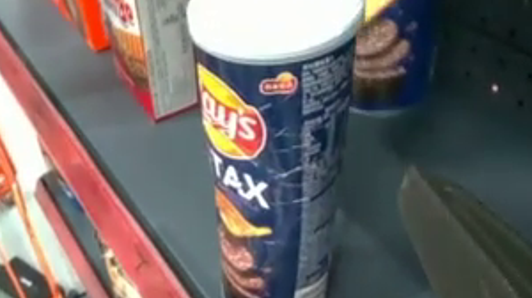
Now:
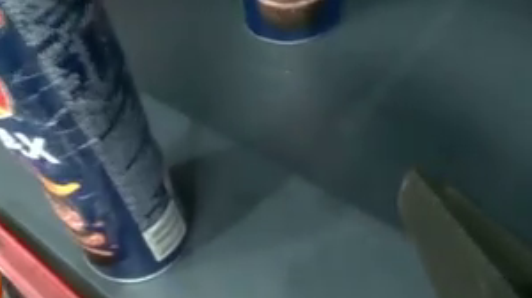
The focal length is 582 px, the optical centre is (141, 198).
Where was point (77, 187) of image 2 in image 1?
[268, 232]
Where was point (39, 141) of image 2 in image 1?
[262, 185]
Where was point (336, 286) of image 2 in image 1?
out of view
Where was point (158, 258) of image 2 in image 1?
out of view
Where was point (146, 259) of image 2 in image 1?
out of view
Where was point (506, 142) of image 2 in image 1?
out of view
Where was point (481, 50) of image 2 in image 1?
out of view
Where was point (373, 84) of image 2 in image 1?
[522, 234]
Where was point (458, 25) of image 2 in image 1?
out of view
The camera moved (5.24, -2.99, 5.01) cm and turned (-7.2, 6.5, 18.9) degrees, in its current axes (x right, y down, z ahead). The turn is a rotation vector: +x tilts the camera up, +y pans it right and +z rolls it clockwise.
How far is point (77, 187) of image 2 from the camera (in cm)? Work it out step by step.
Match in image 1: (268, 232)
Lens distortion: small
Without the rotation = (268, 232) rotated by (7.2, -6.5, -18.9) degrees = (194, 128)
Shift in x = 194 - 77 = 117 px
Pixels from centre = 194 - 141 = 53 px
Depth = (focal length · move right - pixels from centre · move ahead) / shift = (582 · 5.24 - 53 · 5.01) / 117 = (3049.68 - 265.53) / 117 = 2784.15 / 117 = 23.8 cm
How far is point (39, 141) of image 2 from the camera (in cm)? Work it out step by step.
Match in image 1: (262, 185)
Lens distortion: small
Without the rotation = (262, 185) rotated by (7.2, -6.5, -18.9) degrees = (174, 85)
Shift in x = 174 - 39 = 135 px
Pixels from centre = 174 - 141 = 33 px
Depth = (focal length · move right - pixels from centre · move ahead) / shift = (582 · 5.24 - 33 · 5.01) / 135 = (3049.68 - 165.33) / 135 = 2884.35 / 135 = 21.4 cm
